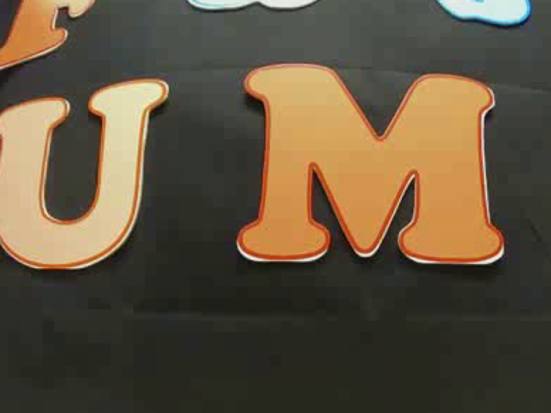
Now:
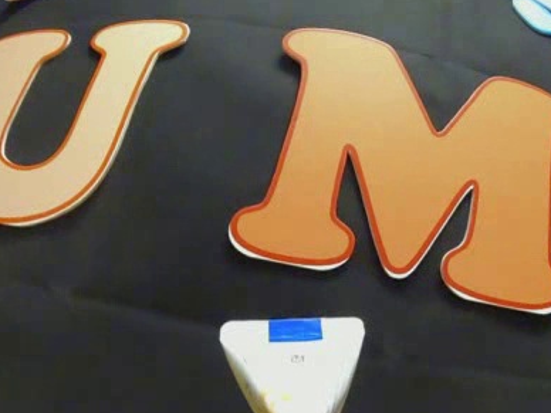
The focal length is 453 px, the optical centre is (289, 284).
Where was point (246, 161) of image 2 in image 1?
[239, 189]
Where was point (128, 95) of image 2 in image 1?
[135, 151]
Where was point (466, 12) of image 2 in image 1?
[393, 14]
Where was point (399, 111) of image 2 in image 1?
[346, 126]
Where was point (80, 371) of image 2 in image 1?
[156, 361]
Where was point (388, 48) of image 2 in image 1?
[330, 72]
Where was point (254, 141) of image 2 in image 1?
[239, 173]
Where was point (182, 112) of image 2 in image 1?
[179, 159]
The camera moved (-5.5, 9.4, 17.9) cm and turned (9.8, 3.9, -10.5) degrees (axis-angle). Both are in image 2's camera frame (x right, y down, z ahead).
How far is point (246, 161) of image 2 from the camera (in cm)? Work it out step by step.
In image 1: (239, 189)
Lens distortion: too large to triangulate
Depth ≈ 48.1 cm
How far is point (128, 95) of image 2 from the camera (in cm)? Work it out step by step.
In image 1: (135, 151)
Lens distortion: too large to triangulate
Depth ≈ 48.1 cm
